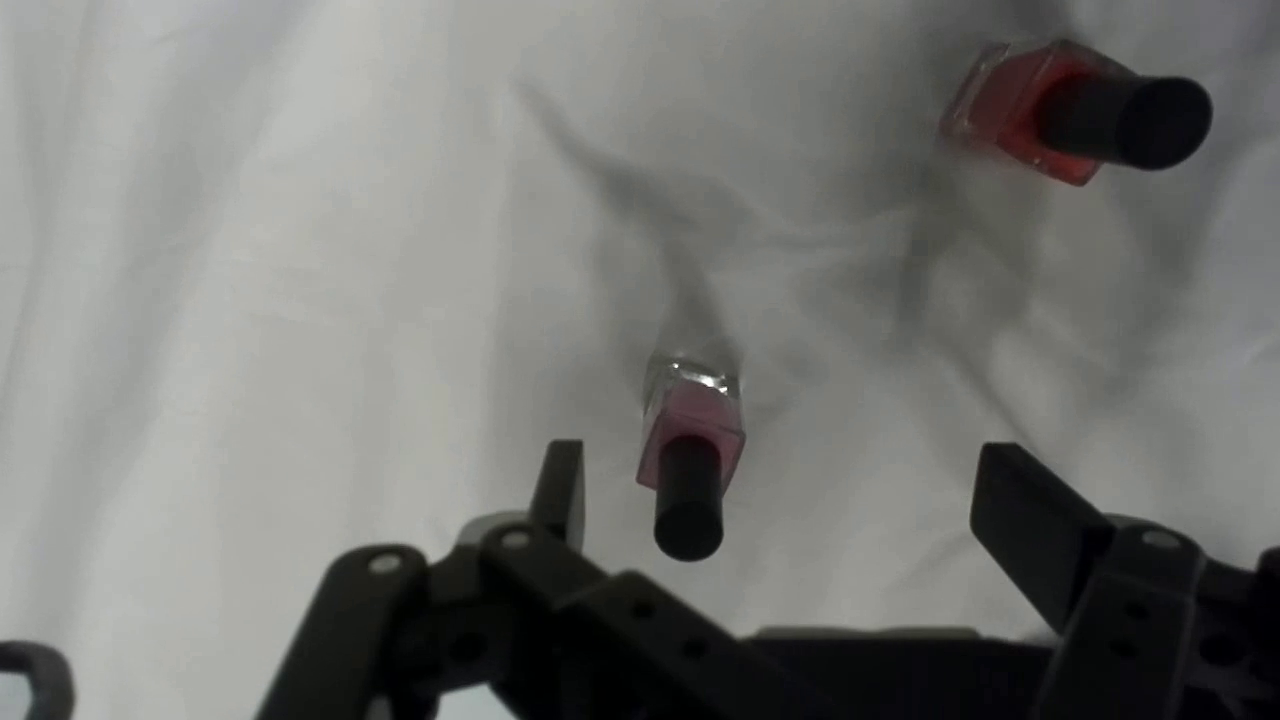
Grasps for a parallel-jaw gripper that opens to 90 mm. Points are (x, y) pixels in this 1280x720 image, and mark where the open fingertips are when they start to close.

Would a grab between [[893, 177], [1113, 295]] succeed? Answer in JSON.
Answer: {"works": false, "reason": "misses"}

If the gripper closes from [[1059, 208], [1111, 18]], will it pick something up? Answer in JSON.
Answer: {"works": true}

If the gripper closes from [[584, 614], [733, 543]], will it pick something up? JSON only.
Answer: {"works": false, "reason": "misses"}

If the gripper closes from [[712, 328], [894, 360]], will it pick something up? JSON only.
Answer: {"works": false, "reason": "misses"}

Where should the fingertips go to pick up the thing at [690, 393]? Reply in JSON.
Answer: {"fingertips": [[611, 511], [766, 419]]}

